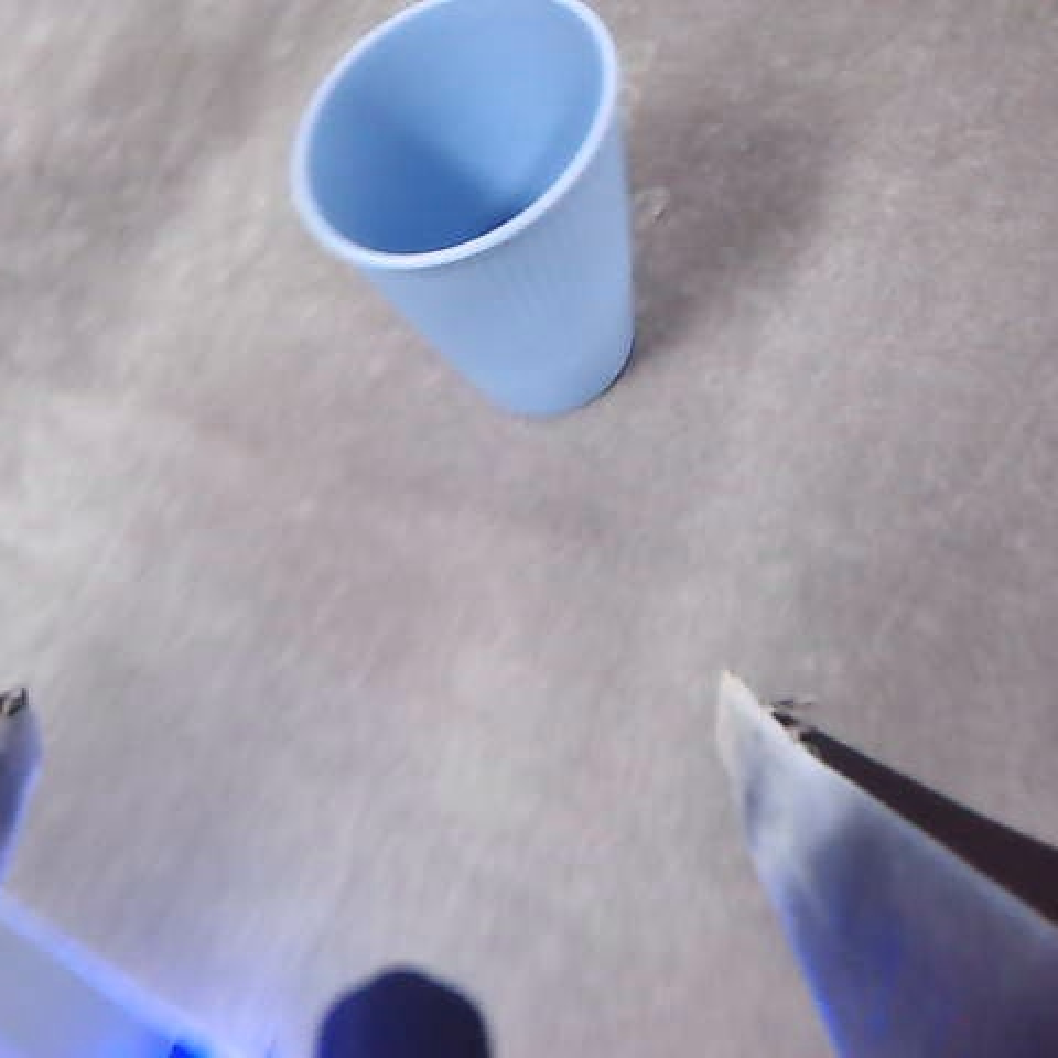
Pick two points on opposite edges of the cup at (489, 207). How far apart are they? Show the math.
Real size ≈ 8.1 cm
Edges: (299, 214), (628, 202)
Size in the image = √((628 − 299)² + (214 − 202)²) = 329 px
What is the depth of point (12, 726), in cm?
11.5
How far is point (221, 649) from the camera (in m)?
0.336
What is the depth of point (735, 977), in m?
0.246
